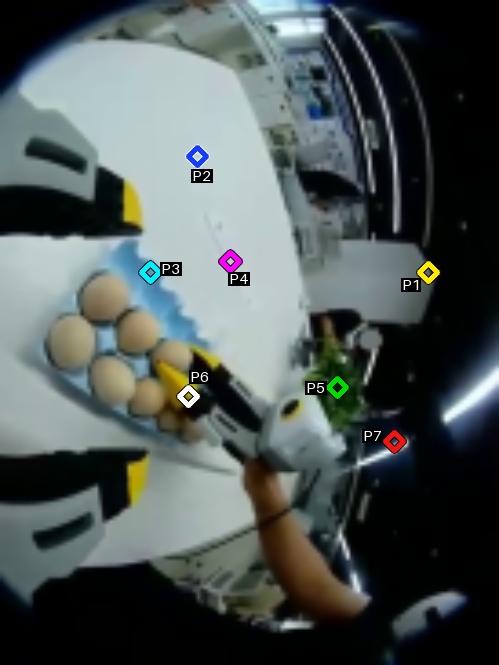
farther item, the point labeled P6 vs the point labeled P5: point labeled P5
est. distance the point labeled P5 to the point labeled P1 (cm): 340.7
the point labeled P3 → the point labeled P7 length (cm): 507.9
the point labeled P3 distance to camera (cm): 20.8
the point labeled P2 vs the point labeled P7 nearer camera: point labeled P2
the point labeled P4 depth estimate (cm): 42.5
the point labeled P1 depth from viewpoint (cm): 253.1
